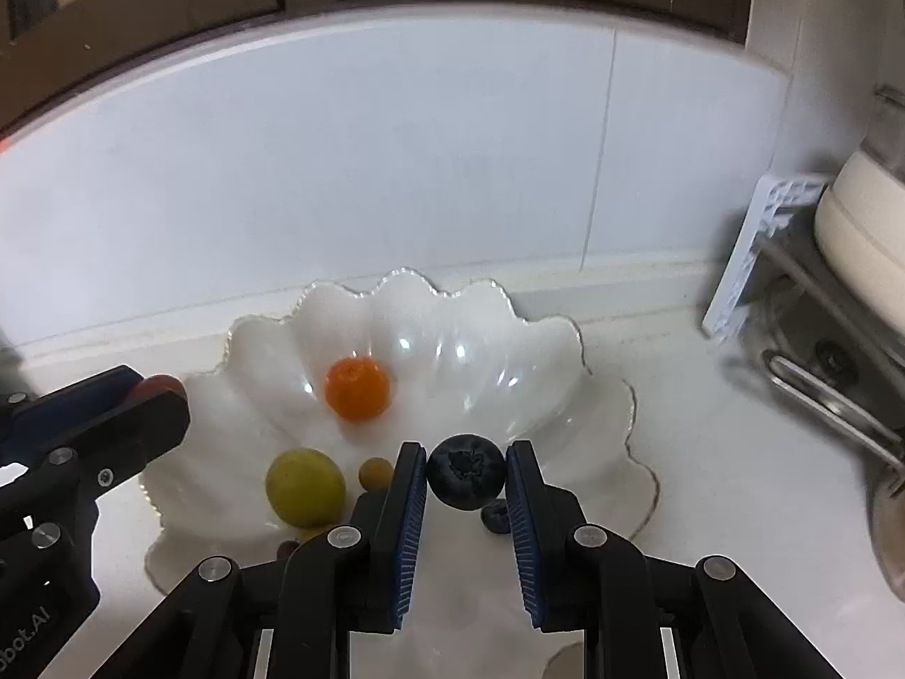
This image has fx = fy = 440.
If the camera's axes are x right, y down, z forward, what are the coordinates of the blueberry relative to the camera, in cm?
(0.1, 3.7, 11.6)

